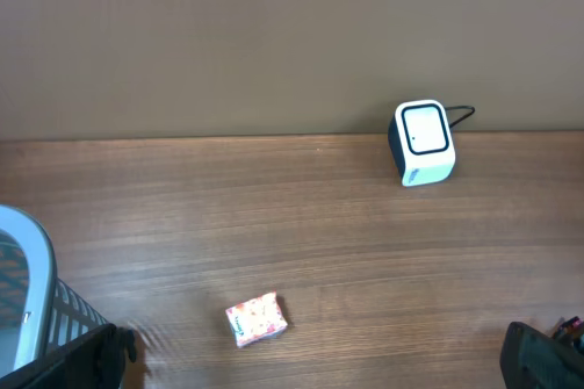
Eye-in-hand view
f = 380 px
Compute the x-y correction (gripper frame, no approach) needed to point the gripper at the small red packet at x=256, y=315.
7.9 centimetres left / 27.8 centimetres down
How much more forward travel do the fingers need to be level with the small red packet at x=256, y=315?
about 32.2 centimetres
